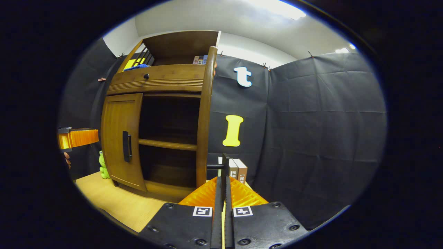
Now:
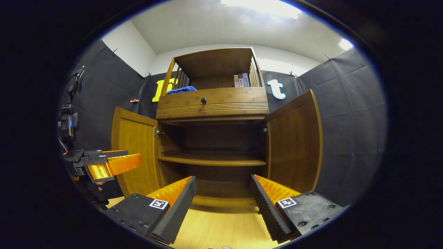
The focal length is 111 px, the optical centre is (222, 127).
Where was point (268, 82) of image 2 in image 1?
[235, 68]
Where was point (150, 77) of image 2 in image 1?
[122, 57]
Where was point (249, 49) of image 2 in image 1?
[215, 32]
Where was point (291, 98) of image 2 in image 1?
[258, 87]
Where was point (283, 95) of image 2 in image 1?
[249, 83]
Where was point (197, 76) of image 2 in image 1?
[162, 57]
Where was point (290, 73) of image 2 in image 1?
[264, 64]
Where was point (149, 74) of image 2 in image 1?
[122, 54]
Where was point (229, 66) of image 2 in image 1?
[192, 48]
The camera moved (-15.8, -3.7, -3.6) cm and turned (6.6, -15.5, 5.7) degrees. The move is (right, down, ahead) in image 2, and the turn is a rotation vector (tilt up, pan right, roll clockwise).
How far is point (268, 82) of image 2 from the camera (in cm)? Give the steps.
Same point in image 1: (235, 68)
Lens distortion: too large to triangulate
Estimated depth ≈ 107.3 cm
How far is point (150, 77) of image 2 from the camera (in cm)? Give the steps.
Same point in image 1: (122, 57)
Lens distortion: too large to triangulate
Estimated depth ≈ 108.4 cm
